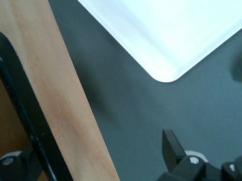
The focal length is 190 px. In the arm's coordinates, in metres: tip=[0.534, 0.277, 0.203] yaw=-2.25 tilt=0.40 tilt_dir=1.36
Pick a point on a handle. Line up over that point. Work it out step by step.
Handle: pixel (13, 93)
Spot straight below the gripper: (153, 63)
Offset right in the picture ≈ -0.031 m
Offset up in the picture ≈ 0.053 m (as if seen from straight overhead; perspective puts the point's pixel below the landing spot)
Picture right, in the arm's axes = (cos(yaw), sin(yaw)) = (cos(-2.25), sin(-2.25)) = (-0.628, -0.778)
Picture up, in the arm's axes = (-sin(yaw), cos(yaw)) = (0.778, -0.628)
Move = offset right × picture right + offset up × picture up = -0.031 × (-0.628, -0.778) + 0.053 × (0.778, -0.628) = (0.061, -0.009) m
New position = tip + move = (0.534, 0.277) + (0.061, -0.009) = (0.595, 0.268) m
Distance to move = √(0.061² + (-0.009)²) = 0.062 m
Already lined up (within 0.02 m)? 0.062 ≥ 0.02, so no
